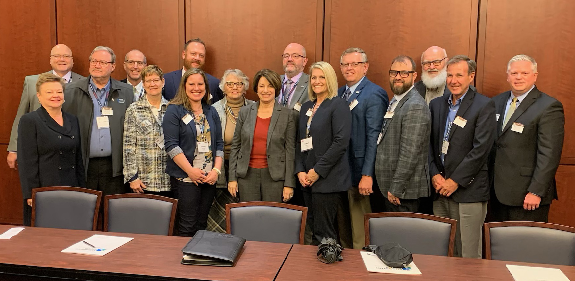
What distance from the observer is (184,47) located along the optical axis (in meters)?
4.55

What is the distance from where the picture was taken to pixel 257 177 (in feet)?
11.2

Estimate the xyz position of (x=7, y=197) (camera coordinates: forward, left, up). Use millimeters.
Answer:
(4988, 3316, -671)

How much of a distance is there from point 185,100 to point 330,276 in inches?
81.9

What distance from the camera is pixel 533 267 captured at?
1.88m

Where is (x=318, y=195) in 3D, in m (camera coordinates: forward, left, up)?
(3.29, -0.24, -0.43)

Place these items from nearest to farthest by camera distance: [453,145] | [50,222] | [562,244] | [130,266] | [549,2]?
[130,266] < [562,244] < [50,222] < [453,145] < [549,2]

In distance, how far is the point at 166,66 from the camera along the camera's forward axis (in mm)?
4809

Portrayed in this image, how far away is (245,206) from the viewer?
2.47m

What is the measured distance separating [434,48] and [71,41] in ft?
13.3

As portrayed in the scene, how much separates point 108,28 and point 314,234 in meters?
3.40

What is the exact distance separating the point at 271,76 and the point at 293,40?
1.31 metres

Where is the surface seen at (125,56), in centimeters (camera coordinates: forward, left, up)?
(480, 185, 96)

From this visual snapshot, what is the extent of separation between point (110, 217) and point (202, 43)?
7.95ft

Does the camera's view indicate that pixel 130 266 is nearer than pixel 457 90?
Yes

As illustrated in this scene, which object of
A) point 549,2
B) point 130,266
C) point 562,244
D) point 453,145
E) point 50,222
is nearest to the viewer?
point 130,266

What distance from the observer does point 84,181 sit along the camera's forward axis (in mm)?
3500

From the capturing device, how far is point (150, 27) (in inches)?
189

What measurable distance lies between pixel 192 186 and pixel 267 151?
649mm

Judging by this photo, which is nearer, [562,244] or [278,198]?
[562,244]

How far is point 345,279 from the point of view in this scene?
1700 mm

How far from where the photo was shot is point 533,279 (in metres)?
1.73

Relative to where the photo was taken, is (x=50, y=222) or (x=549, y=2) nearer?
(x=50, y=222)
